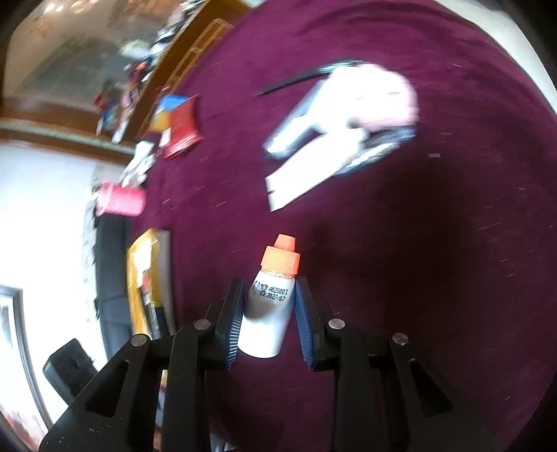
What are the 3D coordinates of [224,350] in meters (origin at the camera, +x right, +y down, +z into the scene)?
(-0.016, 0.045, 0.069)

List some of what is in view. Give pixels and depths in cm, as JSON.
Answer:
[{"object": "pink fluffy ball", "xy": [386, 101], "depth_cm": 10.7}, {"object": "black pen", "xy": [306, 76], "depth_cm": 19.1}, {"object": "pink cup", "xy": [120, 200], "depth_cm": 48.3}, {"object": "orange cap", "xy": [281, 260], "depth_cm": 11.8}]

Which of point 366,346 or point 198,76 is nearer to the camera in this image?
point 366,346

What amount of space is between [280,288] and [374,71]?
164 mm

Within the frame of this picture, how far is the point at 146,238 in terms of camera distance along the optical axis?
36.5 cm

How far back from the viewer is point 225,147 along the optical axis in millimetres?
283

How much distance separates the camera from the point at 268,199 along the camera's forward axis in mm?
213

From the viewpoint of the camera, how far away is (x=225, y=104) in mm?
307

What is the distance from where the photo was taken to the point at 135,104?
0.935 m

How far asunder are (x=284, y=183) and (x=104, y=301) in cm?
145.4

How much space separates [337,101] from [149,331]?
54.3 centimetres

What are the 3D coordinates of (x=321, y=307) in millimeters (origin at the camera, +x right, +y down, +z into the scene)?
(25, 37, 94)

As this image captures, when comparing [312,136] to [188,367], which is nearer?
[188,367]

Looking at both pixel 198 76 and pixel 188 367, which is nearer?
pixel 188 367

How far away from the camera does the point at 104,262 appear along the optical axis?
1127 mm

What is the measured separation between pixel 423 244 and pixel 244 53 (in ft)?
1.354

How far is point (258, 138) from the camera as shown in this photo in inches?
9.31

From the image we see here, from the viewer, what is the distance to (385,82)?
0.106 metres
